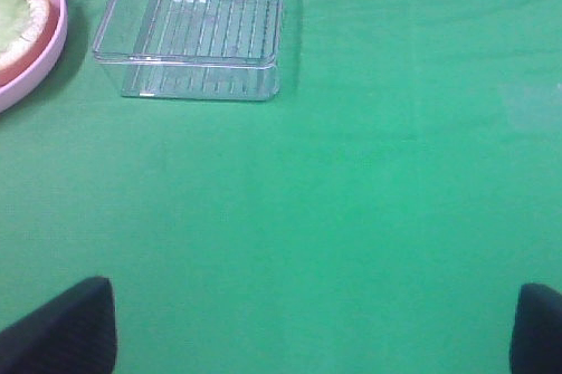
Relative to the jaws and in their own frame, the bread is 21.7cm left, 0.7cm up and 33.4cm forward.
